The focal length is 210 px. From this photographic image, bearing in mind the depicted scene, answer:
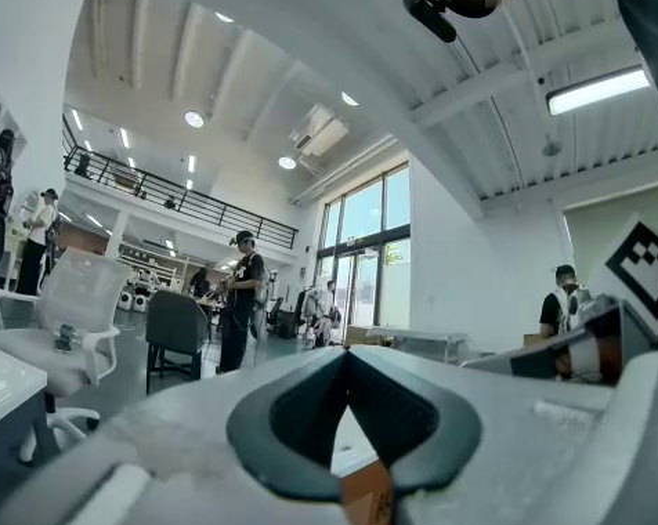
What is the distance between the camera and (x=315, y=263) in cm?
598.6

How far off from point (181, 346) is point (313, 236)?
200.30 inches

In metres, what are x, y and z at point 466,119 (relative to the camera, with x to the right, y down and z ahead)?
(1.224, -1.251, 1.377)

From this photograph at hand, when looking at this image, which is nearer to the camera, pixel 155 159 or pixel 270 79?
pixel 270 79

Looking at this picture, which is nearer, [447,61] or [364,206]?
[447,61]

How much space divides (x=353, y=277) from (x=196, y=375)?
3719 millimetres

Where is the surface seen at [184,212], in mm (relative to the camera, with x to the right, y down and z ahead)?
(-4183, -1362, 5270)

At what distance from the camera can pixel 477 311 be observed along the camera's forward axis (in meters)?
2.406

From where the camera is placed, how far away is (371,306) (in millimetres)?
4285

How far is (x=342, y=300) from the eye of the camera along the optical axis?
5021 millimetres

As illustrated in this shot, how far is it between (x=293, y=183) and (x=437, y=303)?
5.971 meters

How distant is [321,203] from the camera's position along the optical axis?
6.203 metres

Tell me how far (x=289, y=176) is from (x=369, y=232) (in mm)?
3865

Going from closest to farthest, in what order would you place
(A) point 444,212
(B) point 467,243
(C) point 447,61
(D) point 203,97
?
(C) point 447,61 → (B) point 467,243 → (A) point 444,212 → (D) point 203,97

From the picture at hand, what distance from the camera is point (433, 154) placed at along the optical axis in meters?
1.607

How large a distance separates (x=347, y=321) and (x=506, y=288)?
3.268 meters

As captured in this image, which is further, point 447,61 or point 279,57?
point 279,57

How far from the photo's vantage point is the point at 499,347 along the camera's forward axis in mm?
2075

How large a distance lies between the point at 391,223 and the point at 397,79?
320.3 centimetres

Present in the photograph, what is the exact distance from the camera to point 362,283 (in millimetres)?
4603

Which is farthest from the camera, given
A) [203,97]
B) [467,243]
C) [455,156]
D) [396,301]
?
[203,97]

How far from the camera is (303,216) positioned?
688.7 centimetres

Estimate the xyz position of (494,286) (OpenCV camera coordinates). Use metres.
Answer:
(2.136, 0.365, 2.286)
